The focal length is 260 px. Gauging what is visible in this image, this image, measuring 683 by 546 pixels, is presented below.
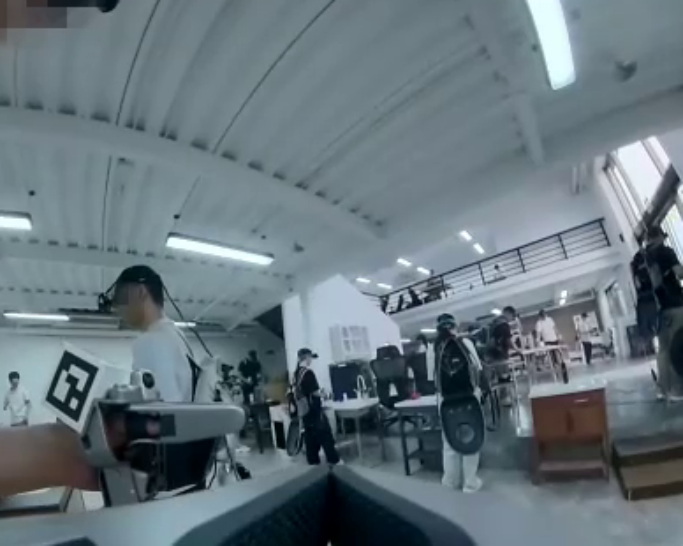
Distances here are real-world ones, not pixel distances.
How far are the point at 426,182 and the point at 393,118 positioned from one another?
1102 millimetres

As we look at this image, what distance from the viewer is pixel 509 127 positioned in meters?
2.429

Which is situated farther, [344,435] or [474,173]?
[344,435]

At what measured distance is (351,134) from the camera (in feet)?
7.821

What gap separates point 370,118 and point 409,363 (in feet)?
11.854

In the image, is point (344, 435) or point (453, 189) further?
point (344, 435)

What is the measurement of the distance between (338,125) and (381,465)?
411.0 centimetres

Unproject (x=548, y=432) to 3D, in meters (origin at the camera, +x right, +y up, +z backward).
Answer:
(1.970, -1.343, -1.848)

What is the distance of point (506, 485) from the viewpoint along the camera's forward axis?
1.869m

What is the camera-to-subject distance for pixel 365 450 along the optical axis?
12.313 ft

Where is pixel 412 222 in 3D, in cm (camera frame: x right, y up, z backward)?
(102.2, 73.8, -387.8)

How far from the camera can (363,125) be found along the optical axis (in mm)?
2314

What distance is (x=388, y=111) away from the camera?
221.3 cm

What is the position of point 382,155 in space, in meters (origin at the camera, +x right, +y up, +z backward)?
(0.418, 1.181, -2.674)

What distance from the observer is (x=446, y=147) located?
264.8 cm

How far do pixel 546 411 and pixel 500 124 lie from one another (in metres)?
2.724

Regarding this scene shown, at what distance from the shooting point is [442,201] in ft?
11.752

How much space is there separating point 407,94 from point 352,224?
1837 millimetres

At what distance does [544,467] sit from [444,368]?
4.812 feet

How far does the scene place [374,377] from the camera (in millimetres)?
4537
